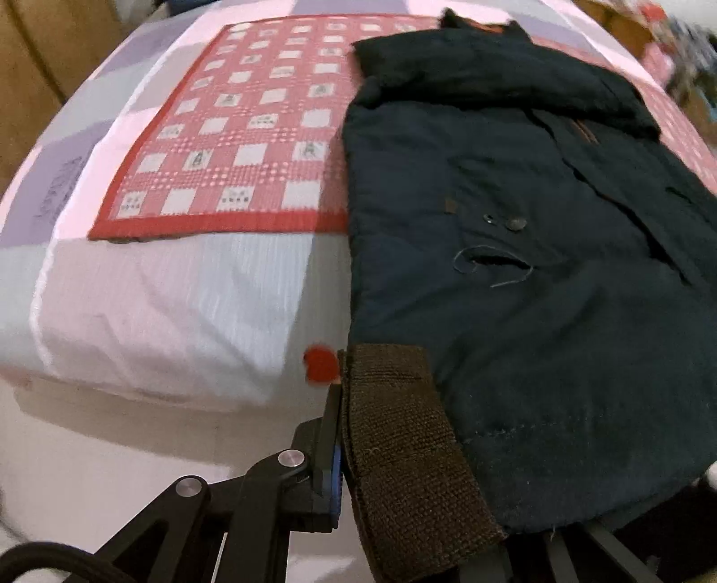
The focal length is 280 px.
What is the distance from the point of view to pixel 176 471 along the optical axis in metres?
0.48

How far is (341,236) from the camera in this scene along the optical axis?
0.823ft

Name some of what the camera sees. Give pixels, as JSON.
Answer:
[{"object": "dark navy jacket", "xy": [515, 269]}, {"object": "brown knit cuff", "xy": [403, 449]}, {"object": "bed", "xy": [156, 314]}]

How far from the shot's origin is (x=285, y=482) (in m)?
0.07

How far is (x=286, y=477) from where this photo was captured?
68 mm

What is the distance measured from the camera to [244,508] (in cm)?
5.3
